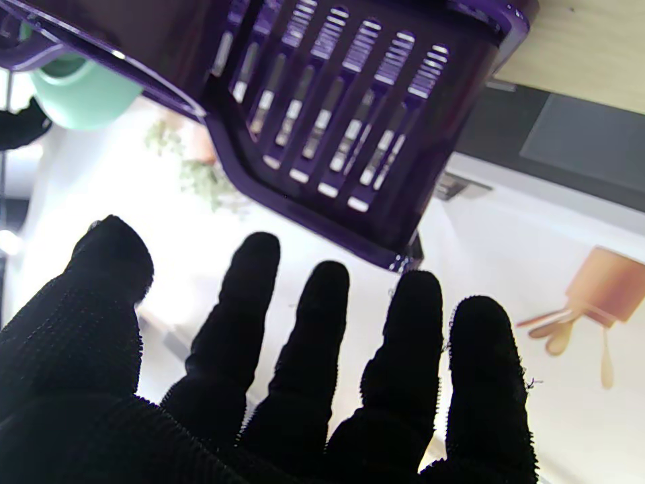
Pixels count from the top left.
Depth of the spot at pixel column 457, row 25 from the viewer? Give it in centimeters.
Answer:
That's 21.4 cm.
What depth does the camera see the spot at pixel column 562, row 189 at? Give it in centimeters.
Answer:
55.5 cm.
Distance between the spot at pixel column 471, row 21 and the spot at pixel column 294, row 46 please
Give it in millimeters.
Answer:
About 97 mm.
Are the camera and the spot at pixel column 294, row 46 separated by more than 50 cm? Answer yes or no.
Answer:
no
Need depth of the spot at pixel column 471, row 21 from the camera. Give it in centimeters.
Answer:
About 21.4 cm from the camera.
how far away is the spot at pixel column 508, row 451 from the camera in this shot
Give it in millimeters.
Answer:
Roughly 92 mm.
